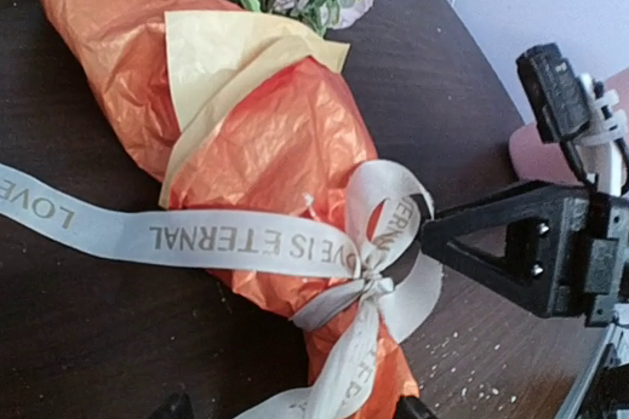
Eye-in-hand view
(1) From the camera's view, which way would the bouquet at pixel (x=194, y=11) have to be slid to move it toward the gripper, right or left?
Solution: Right.
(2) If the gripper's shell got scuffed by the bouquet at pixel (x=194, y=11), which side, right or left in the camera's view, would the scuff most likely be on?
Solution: Left.
